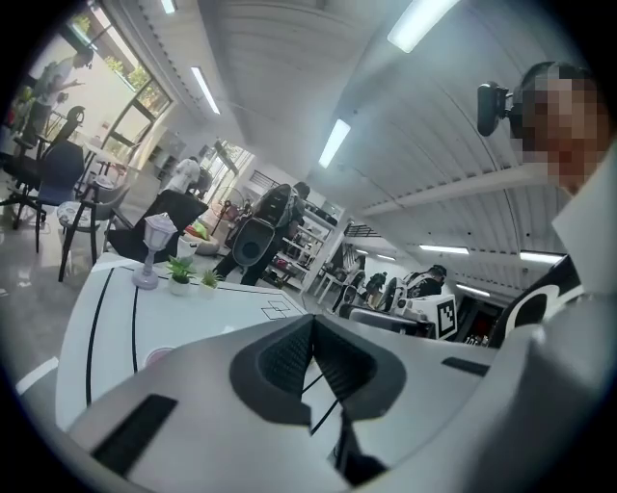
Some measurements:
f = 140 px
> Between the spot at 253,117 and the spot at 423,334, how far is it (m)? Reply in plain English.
The 3D distance between the spot at 423,334 and the spot at 253,117 comes to 3.86 metres.
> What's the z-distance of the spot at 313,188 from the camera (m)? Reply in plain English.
The camera sees the spot at 313,188 at a depth of 3.84 metres.
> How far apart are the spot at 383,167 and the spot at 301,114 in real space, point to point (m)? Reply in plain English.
Between the spot at 383,167 and the spot at 301,114, the distance is 1.62 metres.
